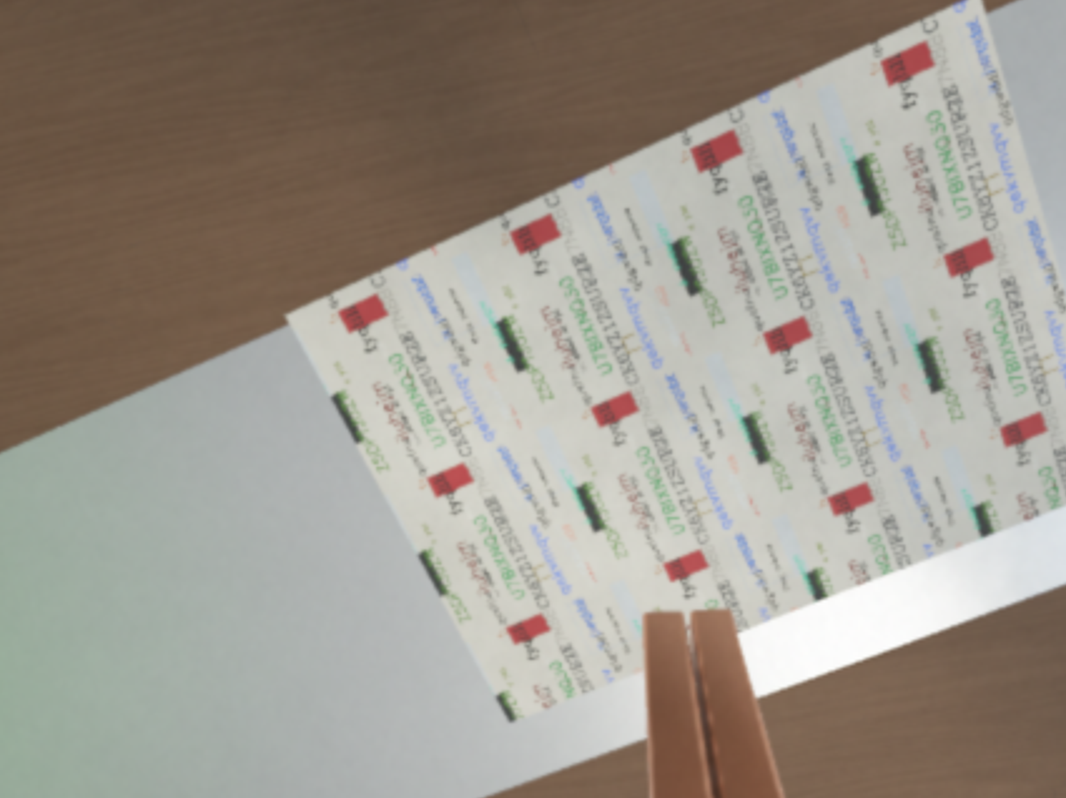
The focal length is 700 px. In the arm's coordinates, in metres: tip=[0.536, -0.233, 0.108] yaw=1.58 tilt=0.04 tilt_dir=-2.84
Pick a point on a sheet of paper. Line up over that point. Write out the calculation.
Sheet of paper: pixel (726, 367)
Where the gripper would land: (659, 454)
Offset right in the picture ≈ 0.029 m
Offset up in the picture ≈ 0.037 m
Picture right, in the arm's axes = (cos(yaw), sin(yaw)) = (cos(1.58), sin(1.58)) = (-0.009, 1.000)
Picture up, in the arm's axes = (-sin(yaw), cos(yaw)) = (-1.000, -0.009)
Move = offset right × picture right + offset up × picture up = 0.029 × (-0.009, 1.000) + 0.037 × (-1.000, -0.009) = (-0.037, 0.029) m
Target = tip + move = (0.536, -0.233) + (-0.037, 0.029) = (0.499, -0.204) m
Distance to move = √((-0.037)² + 0.029²) = 0.047 m
Lined up before the move (within 0.02 m)? 0.047 ≥ 0.02, so no
